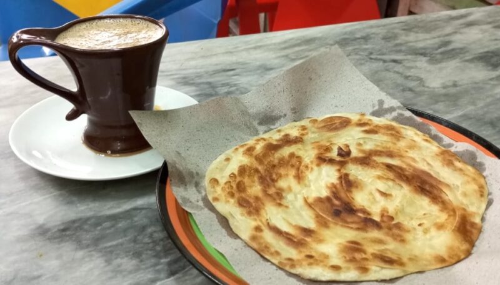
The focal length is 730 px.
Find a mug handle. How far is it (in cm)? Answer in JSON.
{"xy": [39, 80], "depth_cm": 55.1}
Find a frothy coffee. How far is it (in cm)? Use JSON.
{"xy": [110, 33], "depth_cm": 58.5}
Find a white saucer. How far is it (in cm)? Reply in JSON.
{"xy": [67, 142], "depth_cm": 58.3}
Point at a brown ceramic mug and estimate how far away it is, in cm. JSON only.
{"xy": [101, 83], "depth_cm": 54.6}
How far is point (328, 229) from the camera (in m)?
0.47
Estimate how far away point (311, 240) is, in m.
0.47
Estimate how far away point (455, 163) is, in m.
0.52
